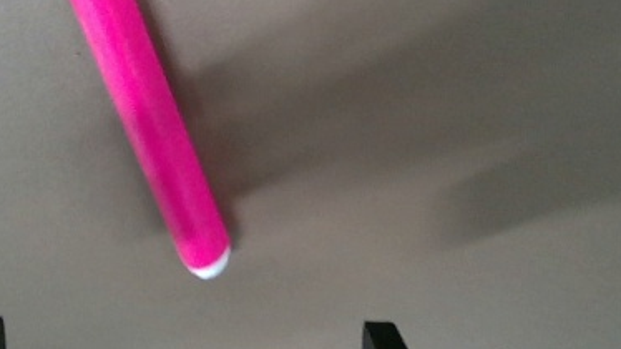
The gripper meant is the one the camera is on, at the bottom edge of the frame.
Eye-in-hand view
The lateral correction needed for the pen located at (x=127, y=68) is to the left.
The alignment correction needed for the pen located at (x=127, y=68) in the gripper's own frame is 1 inch left and 3 inches up.
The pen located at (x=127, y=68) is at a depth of 7 inches.
